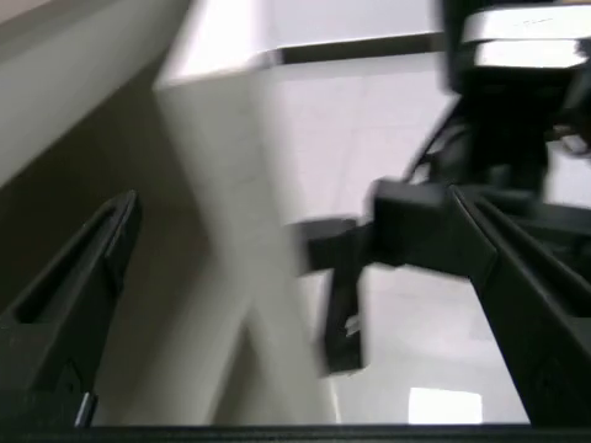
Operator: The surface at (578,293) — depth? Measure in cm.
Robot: Close to 8.8 cm.
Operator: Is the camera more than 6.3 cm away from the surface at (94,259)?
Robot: yes
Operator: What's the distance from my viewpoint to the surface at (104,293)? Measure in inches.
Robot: 3.7 in or so.
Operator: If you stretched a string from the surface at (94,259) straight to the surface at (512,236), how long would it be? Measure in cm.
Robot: The distance is about 10.2 cm.
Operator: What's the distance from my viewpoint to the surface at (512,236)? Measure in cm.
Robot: Roughly 10.5 cm.
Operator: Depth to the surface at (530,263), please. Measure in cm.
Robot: Maybe 9.8 cm.
